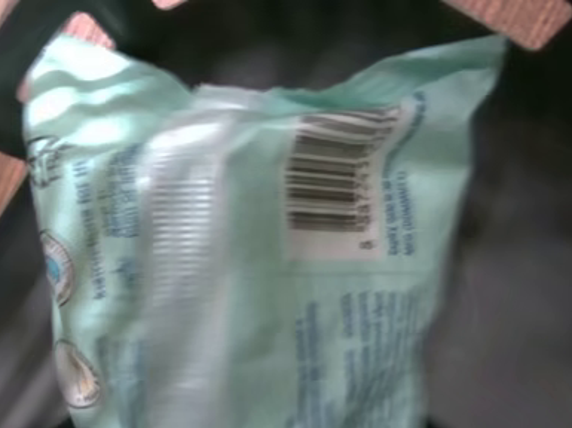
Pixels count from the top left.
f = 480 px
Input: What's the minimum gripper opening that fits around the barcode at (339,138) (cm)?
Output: 1.4 cm
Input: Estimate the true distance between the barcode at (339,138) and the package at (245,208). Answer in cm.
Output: 2.0 cm
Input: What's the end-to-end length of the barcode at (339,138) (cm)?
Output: 2.1 cm
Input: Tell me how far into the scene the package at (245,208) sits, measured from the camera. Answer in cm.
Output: 7.7 cm
